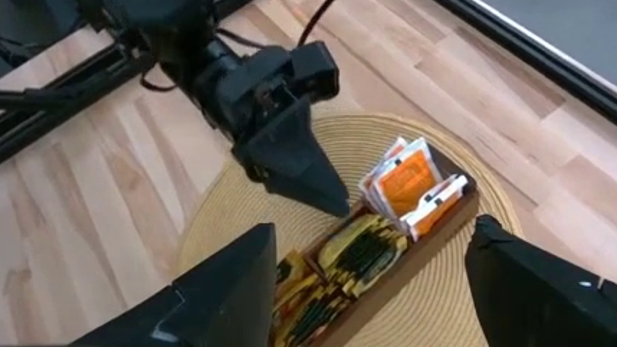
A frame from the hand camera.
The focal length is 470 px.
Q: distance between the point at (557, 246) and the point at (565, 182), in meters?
0.071
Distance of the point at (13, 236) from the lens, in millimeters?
620
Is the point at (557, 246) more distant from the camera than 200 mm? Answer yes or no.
Yes.
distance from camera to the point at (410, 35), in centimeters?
61.5
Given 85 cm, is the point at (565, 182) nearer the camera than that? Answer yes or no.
Yes.
